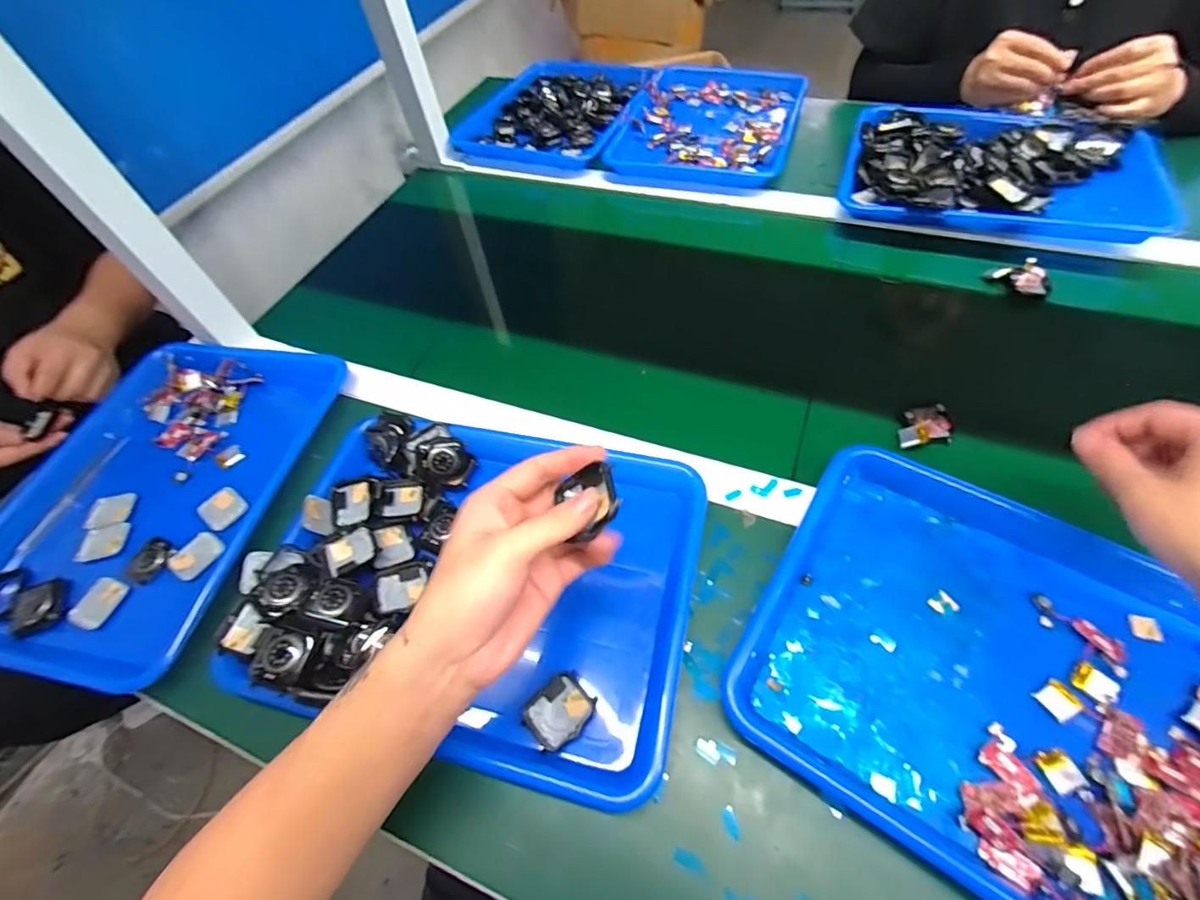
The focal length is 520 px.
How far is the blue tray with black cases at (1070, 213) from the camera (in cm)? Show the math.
Edge pixels: (840, 176), (1185, 211)
Actual size ≈ 43.4 cm
Size in pixels = sqrt((1185 - 840)^2 + (211 - 176)^2) = 347 px
Depth = focal length * actual size / size in pixels = 520 * 43.4 / 347 = 65.0 cm
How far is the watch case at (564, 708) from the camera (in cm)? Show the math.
Edge pixels: (534, 738), (584, 688)
Actual size ≈ 4.9 cm
Size in pixels = sqrt((584 - 534)^2 + (738 - 688)^2) = 71 px
Depth = focal length * actual size / size in pixels = 520 * 4.9 / 71 = 35.9 cm
